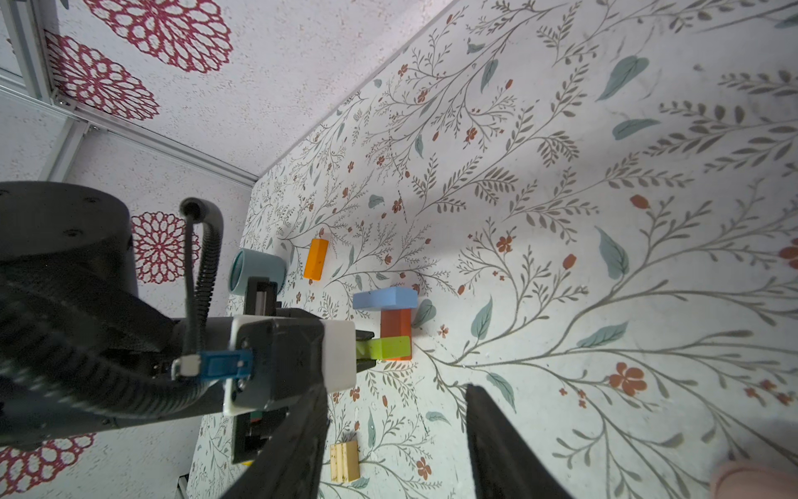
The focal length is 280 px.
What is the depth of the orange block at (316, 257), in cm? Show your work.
Actual size ≈ 6.1 cm
Endpoints: (311, 280), (321, 238)
Size in the image = √((321 - 311)² + (280 - 238)²) = 43 px
Distance = focal length × actual size / size in the image = 280 × 6.1 / 43 = 39.7 cm
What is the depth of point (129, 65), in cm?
52.0
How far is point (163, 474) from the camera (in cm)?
64.7
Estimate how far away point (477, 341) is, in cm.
22.0
